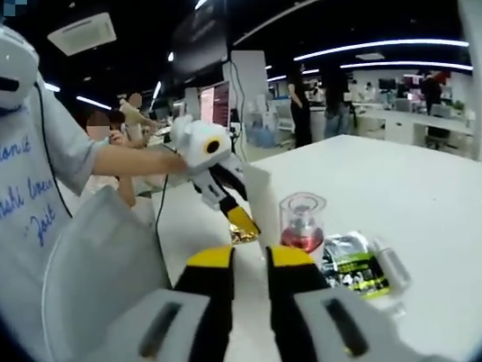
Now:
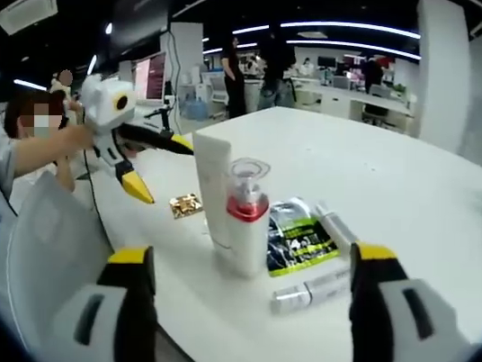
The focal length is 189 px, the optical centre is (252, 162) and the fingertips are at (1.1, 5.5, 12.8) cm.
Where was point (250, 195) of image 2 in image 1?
[305, 229]
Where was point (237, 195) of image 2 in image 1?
[292, 229]
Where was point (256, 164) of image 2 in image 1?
[313, 198]
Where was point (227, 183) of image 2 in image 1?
[283, 216]
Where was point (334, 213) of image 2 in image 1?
[391, 249]
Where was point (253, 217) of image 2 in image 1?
[306, 250]
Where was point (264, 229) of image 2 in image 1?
[318, 262]
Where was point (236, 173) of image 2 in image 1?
[292, 207]
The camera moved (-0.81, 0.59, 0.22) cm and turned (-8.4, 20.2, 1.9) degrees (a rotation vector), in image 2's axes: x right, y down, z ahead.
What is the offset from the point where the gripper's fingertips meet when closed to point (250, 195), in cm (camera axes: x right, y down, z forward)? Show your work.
Match in image 1: (305, 229)
Lens distortion: too large to triangulate
Depth ≈ 17.6 cm
Right of the camera = (x − centre x) × depth ÷ focal length = (250 − 252) × 17.6 ÷ 189 = -0.2 cm
Down from the camera = (y − centre y) × depth ÷ focal length = (195 − 162) × 17.6 ÷ 189 = 3.1 cm
From the fingertips = (right, down, depth) − fingertips = (-0.2, 3.1, 17.6) − (1.1, 5.5, 12.8) = (-1.3, -2.4, 4.8) cm
Would closing now pinch that exact spot? no
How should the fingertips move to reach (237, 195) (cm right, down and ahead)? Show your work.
Match in image 1: (292, 229)
Lens distortion: too large to triangulate
Depth ≈ 17.9 cm
Right of the camera = (x − centre x) × depth ÷ focal length = (237 − 252) × 17.9 ÷ 189 = -1.4 cm
Down from the camera = (y − centre y) × depth ÷ focal length = (195 − 162) × 17.9 ÷ 189 = 3.1 cm
From the fingertips = (right, down, depth) − fingertips = (-1.4, 3.1, 17.9) − (1.1, 5.5, 12.8) = (-2.5, -2.4, 5.1) cm
Would closing now pinch that exact spot? no
